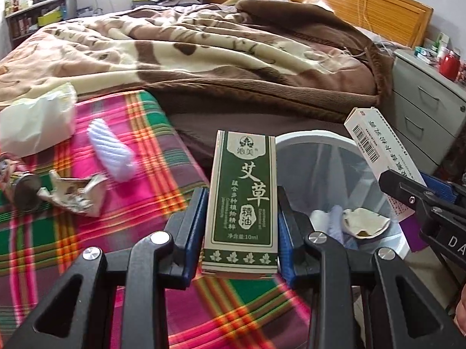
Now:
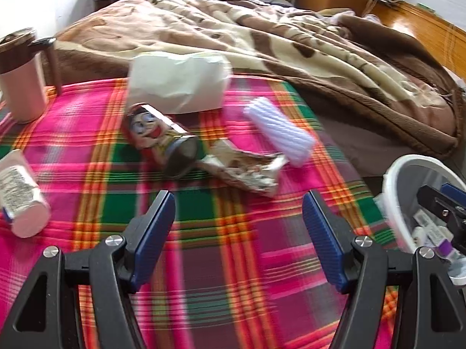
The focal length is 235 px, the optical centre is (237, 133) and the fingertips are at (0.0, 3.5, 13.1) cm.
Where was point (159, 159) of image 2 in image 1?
[10, 199]
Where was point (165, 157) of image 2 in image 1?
[12, 197]
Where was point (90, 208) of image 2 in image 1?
out of view
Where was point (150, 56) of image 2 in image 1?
[12, 107]
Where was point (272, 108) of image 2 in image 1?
[104, 128]
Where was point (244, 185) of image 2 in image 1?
[69, 210]
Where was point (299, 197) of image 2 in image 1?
[125, 211]
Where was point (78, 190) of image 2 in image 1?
out of view
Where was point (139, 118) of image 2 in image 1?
out of view
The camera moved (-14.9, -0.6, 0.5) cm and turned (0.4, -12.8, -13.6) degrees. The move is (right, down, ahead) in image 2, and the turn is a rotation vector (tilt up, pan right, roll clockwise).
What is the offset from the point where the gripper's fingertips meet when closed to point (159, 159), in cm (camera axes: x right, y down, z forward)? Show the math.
In image 1: (10, 199)
Lens distortion: too large to triangulate
Depth by eye ~ 20.6 cm
Right of the camera ~ -7.1 cm
Down from the camera ~ 2.4 cm
From the fingertips = (right, down, depth) - fingertips = (-7.1, 2.4, 20.6) - (0.0, 3.5, 13.1) = (-7.1, -1.1, 7.5) cm
If I closed now, would that point be between the fingertips? no
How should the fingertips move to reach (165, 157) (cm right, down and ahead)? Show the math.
In image 1: (12, 197)
Lens distortion: too large to triangulate
Depth by eye ~ 20.4 cm
Right of the camera ~ -6.5 cm
Down from the camera ~ 2.1 cm
From the fingertips = (right, down, depth) - fingertips = (-6.5, 2.1, 20.4) - (0.0, 3.5, 13.1) = (-6.5, -1.4, 7.3) cm
If I closed now, would that point be between the fingertips? no
